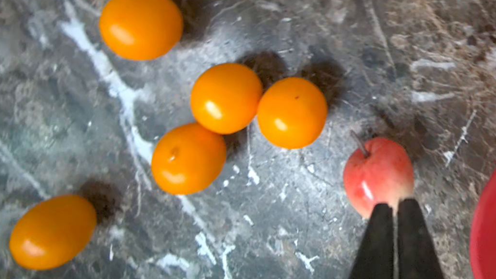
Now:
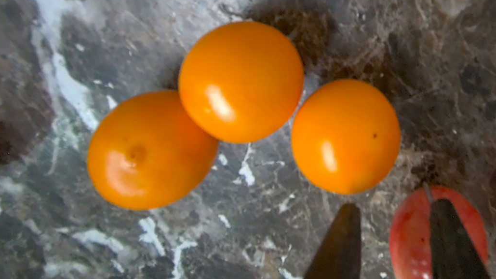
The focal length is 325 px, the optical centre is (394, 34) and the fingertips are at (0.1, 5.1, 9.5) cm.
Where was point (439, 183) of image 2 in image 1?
[377, 139]
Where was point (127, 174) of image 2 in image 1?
[171, 165]
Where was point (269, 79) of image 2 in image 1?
[239, 89]
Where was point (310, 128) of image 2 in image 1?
[263, 108]
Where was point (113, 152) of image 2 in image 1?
[163, 155]
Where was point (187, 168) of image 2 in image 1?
[205, 155]
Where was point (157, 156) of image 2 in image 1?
[186, 150]
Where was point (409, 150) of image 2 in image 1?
[350, 122]
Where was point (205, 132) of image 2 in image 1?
[210, 131]
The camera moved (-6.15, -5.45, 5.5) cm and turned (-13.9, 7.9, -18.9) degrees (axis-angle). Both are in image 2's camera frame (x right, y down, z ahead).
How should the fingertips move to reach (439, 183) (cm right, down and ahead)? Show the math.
In image 1: (377, 139)
Lens distortion: small
With the camera's turn undone = (377, 139) rotated by (13.9, -7.9, 18.9) degrees = (314, 41)
Parallax in y = 41 - 183 = -142 px
Pixels from centre = 41 - 34 = 7 px
Depth = (focal length × move down - pixels from centre × move ahead) / parallax = (325 × (-5.45) - 7 × 5.5) / (-142) = (-1771.25 - 38.5) / (-142) = -1809.75 / (-142) = 12.7 cm
Right of the camera ≈ 1.8 cm
Down from the camera ≈ 5.4 cm
Offset = (right, down, depth) - fingertips = (1.8, 5.4, 12.7) - (0.1, 5.1, 9.5) = (1.7, 0.3, 3.2) cm
If I closed now, would that point be between the fingertips? no
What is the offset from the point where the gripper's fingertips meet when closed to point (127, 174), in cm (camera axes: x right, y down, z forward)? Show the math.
In image 1: (171, 165)
Lens distortion: small
With the camera's turn undone = (171, 165) rotated by (13.9, -7.9, 18.9) degrees = (89, 0)
Parallax in y = 0 - 174 = -174 px
Pixels from centre = 0 - 34 = -34 px
Depth = (focal length × move down - pixels from centre × move ahead) / parallax = (325 × (-5.45) - (-34) × 5.5) / (-174) = (-1771.25 - (-187)) / (-174) = -1584.25 / (-174) = 9.1 cm
Right of the camera ≈ -7.5 cm
Down from the camera ≈ 3.7 cm
Offset = (right, down, depth) - fingertips = (-7.5, 3.7, 9.1) - (0.1, 5.1, 9.5) = (-7.6, -1.4, -0.4) cm
If I closed now, would that point be between the fingertips? no
